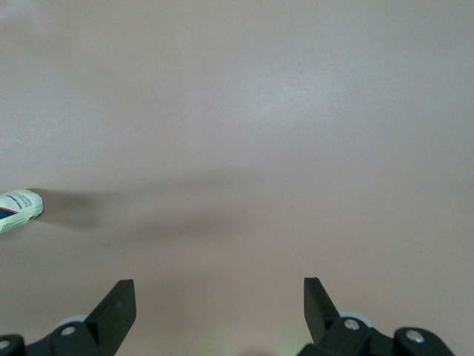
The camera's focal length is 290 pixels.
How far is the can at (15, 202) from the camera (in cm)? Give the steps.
Real span ≈ 7.1 cm
Endpoints: (11, 191), (24, 223)
Span in pixels = √((24 − 11)² + (223 − 191)²) = 35 px
Distance from the camera = focal length × real span ÷ span in pixels = 290 × 7.1 ÷ 35 = 58.8 cm
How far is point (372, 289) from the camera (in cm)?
66.5
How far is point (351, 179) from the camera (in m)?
0.624
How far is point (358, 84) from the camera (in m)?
0.592
